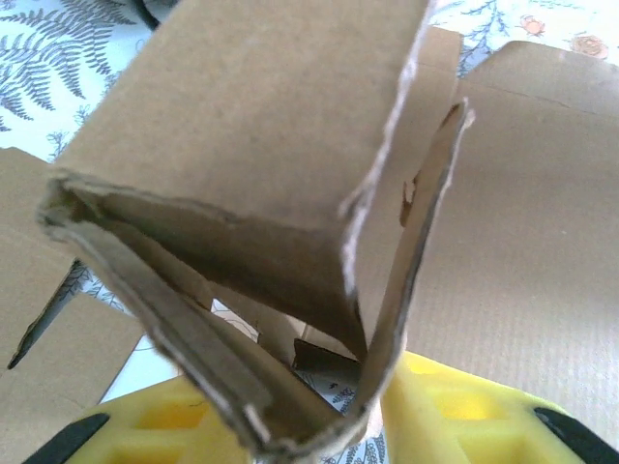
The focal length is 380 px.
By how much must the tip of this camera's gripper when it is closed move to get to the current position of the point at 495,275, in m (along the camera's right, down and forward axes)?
(0.086, -0.014, 0.087)

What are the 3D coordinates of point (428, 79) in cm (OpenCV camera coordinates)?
(7.0, -9.2, 22.5)

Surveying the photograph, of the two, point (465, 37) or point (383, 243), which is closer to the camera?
point (383, 243)

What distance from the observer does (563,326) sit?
17.2cm

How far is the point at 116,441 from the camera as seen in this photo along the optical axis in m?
0.058

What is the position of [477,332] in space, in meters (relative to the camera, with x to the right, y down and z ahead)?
(0.075, 0.045, 0.170)

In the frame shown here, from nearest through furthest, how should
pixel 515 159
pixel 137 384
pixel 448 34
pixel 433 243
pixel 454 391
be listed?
pixel 454 391 < pixel 137 384 < pixel 433 243 < pixel 515 159 < pixel 448 34

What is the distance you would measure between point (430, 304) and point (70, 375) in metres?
0.160

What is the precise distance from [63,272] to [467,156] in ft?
0.682

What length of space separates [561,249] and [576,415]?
7.6 cm

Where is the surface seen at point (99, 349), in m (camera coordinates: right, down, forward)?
(-0.093, 0.051, 0.163)

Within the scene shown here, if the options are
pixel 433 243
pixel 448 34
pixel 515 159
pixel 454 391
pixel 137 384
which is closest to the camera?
pixel 454 391

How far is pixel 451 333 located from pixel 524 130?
127mm

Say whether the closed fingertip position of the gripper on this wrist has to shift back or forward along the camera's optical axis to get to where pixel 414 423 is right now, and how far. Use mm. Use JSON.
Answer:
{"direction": "back", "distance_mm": 31}

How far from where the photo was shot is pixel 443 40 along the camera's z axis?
0.791ft

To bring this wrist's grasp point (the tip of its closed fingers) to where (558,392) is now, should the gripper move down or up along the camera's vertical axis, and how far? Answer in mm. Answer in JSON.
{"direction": "down", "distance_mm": 35}

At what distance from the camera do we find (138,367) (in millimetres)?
162

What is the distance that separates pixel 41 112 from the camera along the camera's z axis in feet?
0.714

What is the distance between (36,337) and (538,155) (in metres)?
0.264

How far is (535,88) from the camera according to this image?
225 millimetres

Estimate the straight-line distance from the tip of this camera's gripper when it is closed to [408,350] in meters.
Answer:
0.085

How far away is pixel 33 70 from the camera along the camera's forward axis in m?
0.231

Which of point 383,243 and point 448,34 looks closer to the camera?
point 383,243

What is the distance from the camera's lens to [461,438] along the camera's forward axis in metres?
0.058

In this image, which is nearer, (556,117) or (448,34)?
(556,117)

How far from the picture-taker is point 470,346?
0.167 metres

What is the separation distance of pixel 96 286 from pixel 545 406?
18.2 cm
